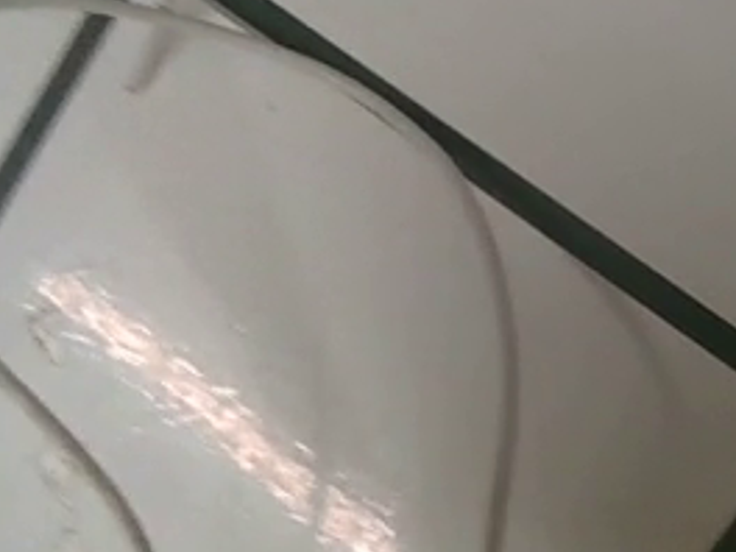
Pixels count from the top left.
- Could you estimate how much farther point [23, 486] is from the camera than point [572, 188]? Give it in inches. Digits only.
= 1.1
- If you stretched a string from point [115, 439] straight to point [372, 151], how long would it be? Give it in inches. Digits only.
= 2.0
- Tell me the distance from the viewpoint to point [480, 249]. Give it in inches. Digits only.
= 5.0
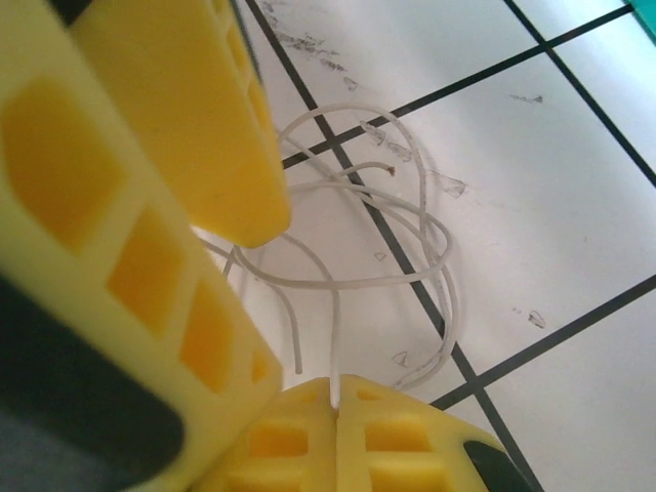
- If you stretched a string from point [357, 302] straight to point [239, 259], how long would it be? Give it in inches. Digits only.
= 1.7
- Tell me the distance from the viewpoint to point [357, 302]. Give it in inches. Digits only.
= 5.4
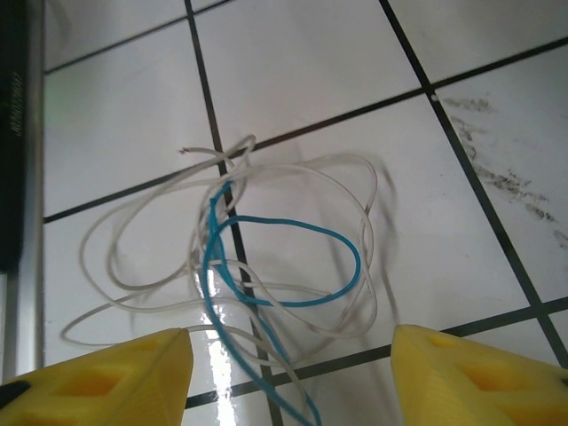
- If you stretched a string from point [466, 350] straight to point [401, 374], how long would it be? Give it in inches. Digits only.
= 0.8
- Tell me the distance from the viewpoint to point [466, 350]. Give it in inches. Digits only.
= 2.9
